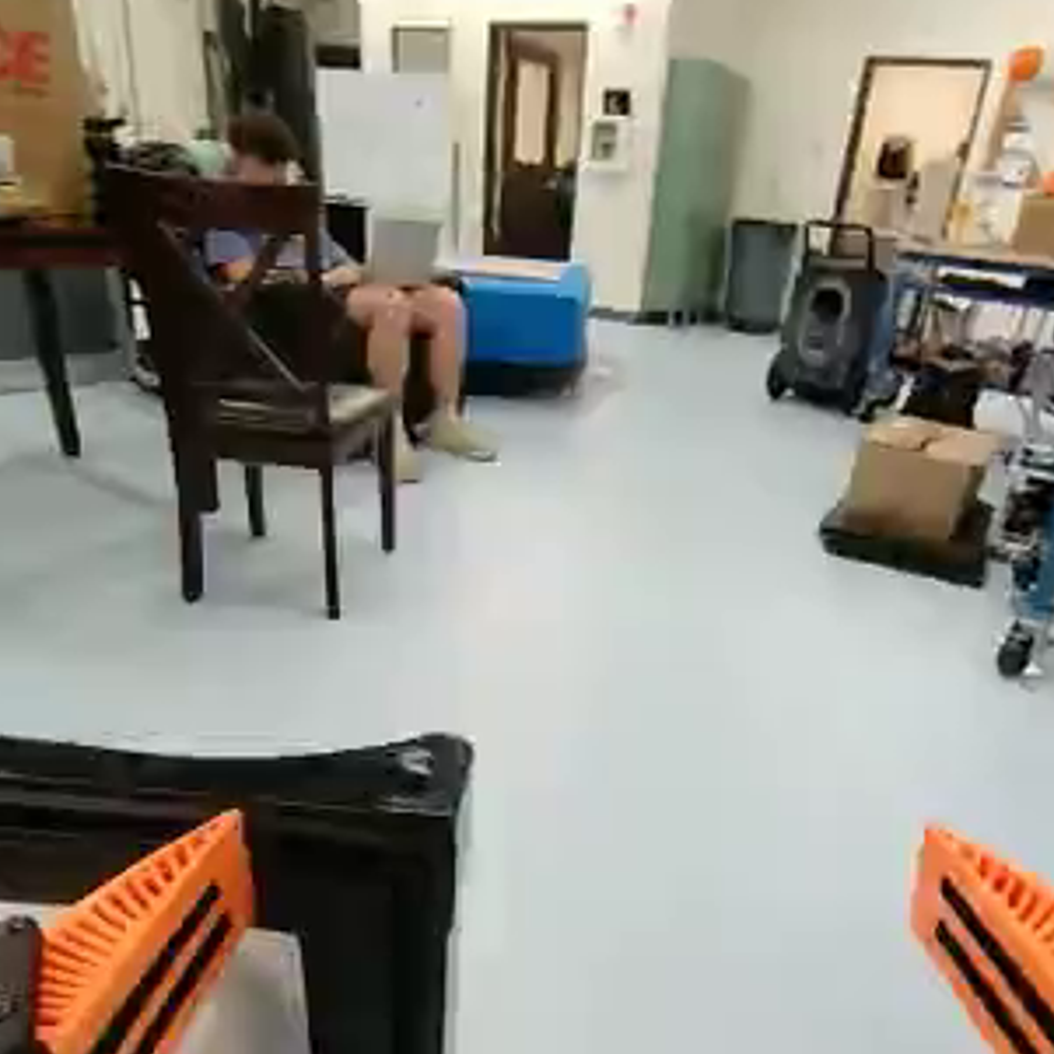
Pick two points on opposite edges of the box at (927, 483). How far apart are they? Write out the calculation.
Actual size ≈ 37.5 cm
Edge pixels: (857, 468), (973, 493)
Size in the image = √((973 − 857)² + (493 − 468)²) = 119 px
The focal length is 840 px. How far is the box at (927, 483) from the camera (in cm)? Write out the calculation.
Depth = focal length × actual size / size in the image = 840 × 37.5 / 119 = 264.7 cm
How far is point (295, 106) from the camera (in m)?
3.785
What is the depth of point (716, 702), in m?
1.846
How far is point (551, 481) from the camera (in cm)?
313.6
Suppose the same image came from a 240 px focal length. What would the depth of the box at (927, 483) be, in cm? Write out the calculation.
Depth = focal length × actual size / size in the image = 240 × 37.5 / 119 = 75.6 cm
